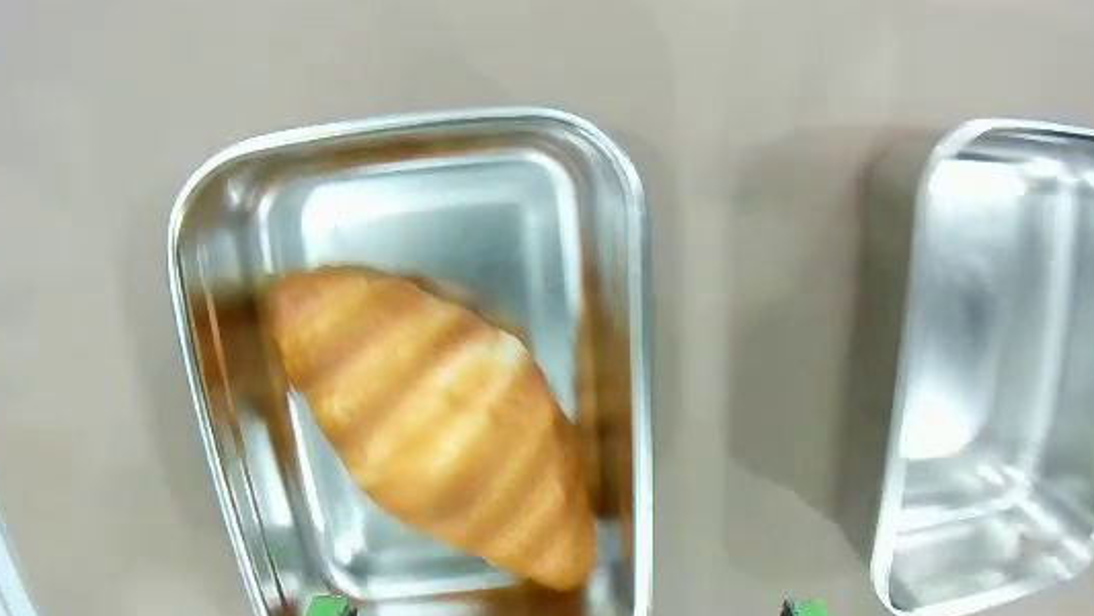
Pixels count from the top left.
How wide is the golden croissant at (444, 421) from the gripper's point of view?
6.7 cm
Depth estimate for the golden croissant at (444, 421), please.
21.5 cm
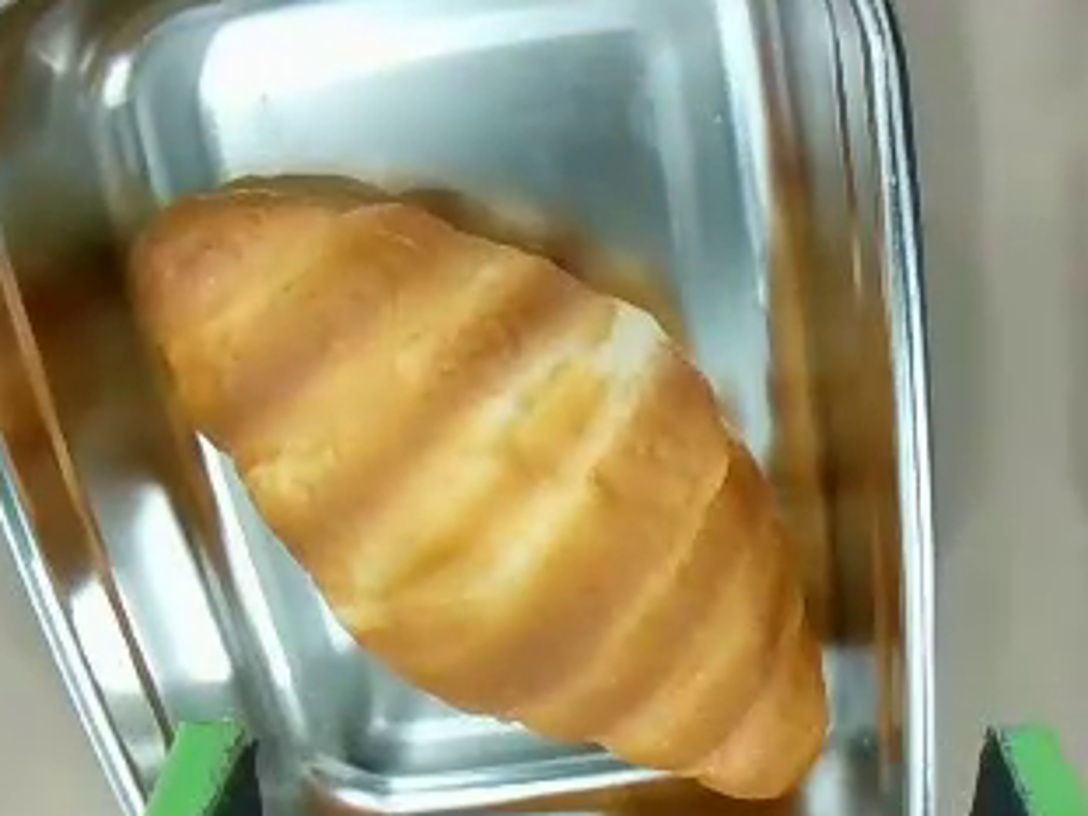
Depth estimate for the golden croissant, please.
17.7 cm
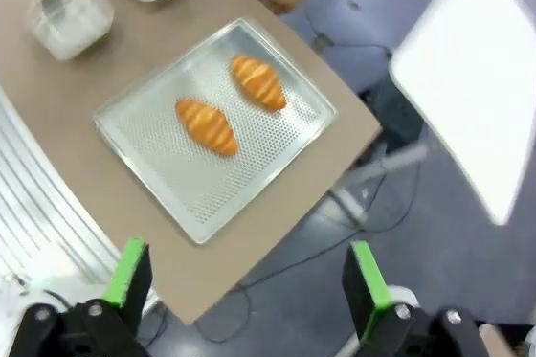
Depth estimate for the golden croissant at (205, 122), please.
61.8 cm
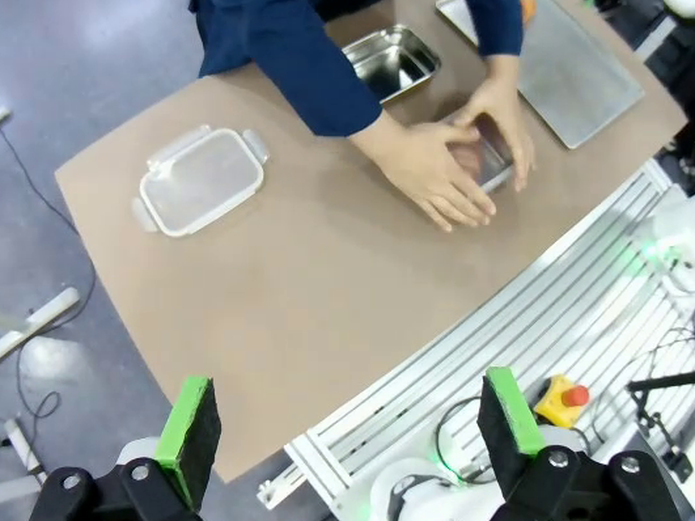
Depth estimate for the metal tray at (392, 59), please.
83.5 cm
